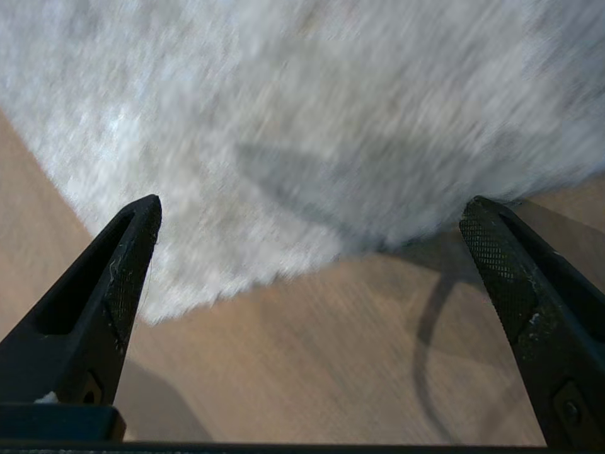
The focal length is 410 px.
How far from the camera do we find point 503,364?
0.15 metres

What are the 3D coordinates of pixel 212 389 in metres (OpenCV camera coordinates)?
(-0.062, 0.111, 0.273)

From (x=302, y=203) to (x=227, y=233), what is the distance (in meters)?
0.05

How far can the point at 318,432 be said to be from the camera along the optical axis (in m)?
0.24

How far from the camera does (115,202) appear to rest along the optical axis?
0.712 ft

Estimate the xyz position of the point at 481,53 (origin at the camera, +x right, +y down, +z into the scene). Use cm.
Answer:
(4.4, -4.3, 10.3)

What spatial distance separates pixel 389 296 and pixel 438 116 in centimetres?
7.6

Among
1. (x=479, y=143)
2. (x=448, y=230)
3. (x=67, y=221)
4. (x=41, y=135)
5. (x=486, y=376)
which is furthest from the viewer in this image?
(x=67, y=221)

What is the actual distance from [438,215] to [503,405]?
8.6cm

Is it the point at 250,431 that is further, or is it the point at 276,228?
the point at 250,431

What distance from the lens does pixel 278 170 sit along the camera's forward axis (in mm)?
152

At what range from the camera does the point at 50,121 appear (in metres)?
0.21

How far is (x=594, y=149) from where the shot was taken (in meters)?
0.10

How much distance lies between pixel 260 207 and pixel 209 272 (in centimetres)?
6.1

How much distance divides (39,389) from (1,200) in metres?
0.30

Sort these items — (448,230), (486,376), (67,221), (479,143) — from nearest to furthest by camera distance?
1. (479,143)
2. (448,230)
3. (486,376)
4. (67,221)

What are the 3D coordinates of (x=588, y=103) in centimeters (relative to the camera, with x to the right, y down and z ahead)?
(6.7, -2.9, 9.9)

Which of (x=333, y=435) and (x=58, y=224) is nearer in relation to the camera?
(x=333, y=435)

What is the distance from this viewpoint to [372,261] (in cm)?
15.9

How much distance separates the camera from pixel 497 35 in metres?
0.10

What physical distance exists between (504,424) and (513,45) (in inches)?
5.63

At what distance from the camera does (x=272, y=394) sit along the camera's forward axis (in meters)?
0.24
